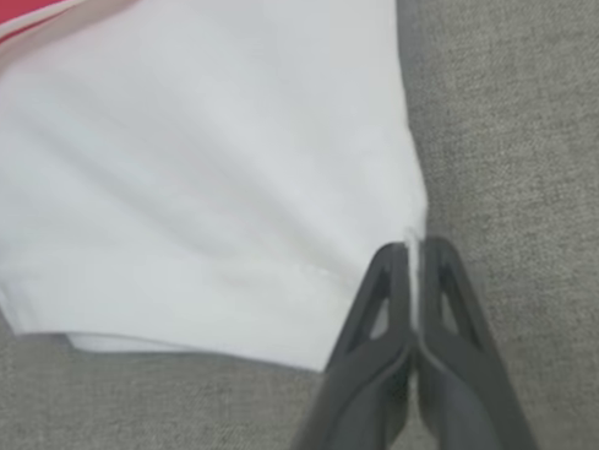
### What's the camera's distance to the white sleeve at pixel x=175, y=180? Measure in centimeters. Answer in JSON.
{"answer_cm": 15.0}

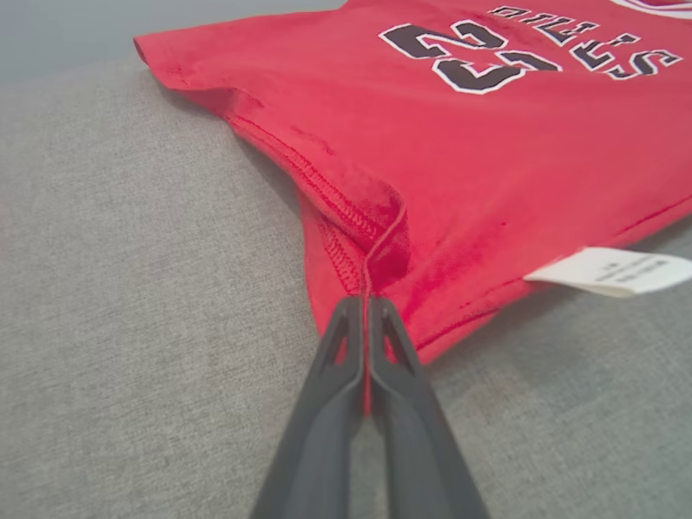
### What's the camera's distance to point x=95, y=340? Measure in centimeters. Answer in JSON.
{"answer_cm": 15.2}

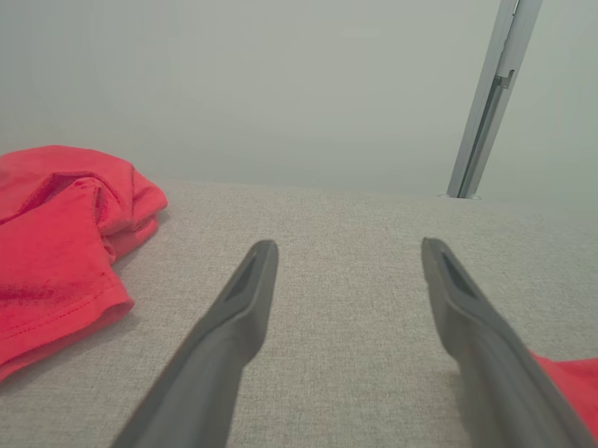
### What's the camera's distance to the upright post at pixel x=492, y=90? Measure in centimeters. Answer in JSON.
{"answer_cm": 64.5}

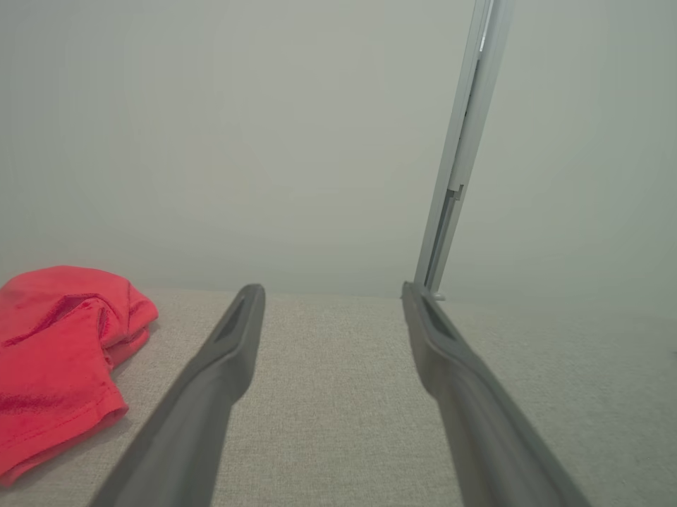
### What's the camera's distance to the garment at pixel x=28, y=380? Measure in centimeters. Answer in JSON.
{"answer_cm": 21.5}

